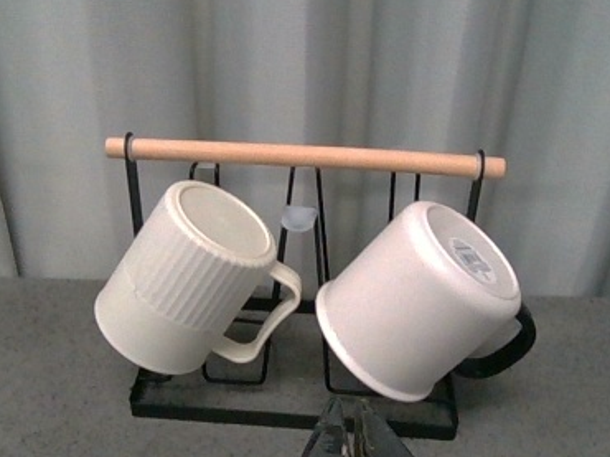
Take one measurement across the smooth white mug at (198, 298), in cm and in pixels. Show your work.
True size ≈ 11.5 cm
Opposite edges: (152, 370), (254, 213)
Size in the image = √((254 - 152)² + (370 - 213)²) = 187 px
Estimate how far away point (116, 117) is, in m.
0.510
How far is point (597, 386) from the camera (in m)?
0.492
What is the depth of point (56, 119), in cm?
52.2
